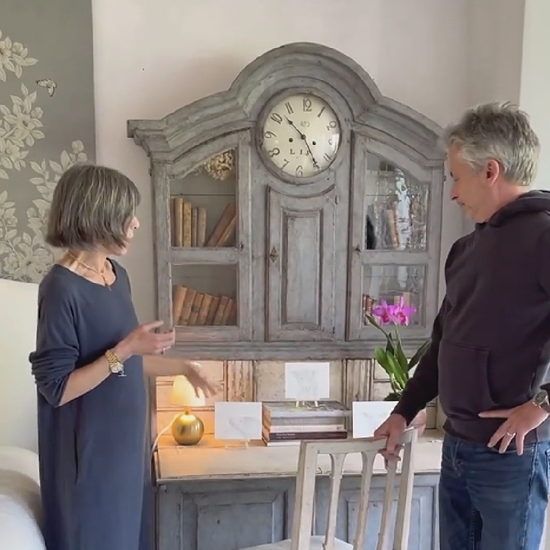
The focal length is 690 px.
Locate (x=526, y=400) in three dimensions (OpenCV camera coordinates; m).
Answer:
(0.49, 0.25, 1.35)

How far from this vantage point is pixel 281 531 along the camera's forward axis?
206 centimetres

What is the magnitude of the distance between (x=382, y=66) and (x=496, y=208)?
1261 millimetres

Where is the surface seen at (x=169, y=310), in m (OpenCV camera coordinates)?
(-0.35, 0.12, 2.29)

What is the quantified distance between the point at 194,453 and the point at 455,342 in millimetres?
1067

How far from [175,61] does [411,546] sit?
69.9 inches

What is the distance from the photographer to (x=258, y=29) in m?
2.42

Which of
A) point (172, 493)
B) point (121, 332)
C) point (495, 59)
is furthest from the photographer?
point (495, 59)

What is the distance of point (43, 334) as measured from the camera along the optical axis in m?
1.43

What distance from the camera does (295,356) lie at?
2.35 m

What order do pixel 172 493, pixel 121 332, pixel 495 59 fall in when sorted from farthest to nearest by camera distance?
1. pixel 495 59
2. pixel 172 493
3. pixel 121 332

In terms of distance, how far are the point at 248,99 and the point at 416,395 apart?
3.62 ft

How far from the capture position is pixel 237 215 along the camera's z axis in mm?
2262

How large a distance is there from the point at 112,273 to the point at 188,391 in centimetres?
76

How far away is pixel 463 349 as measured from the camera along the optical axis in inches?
55.7

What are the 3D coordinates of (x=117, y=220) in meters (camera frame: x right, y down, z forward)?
(-0.34, -0.12, 1.49)

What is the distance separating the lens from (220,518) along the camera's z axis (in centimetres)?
203

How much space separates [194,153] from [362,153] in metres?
0.55

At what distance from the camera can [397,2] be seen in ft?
8.21

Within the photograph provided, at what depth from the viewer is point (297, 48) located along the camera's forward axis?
2.17 m

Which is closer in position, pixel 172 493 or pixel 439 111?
pixel 172 493

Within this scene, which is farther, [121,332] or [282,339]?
[282,339]
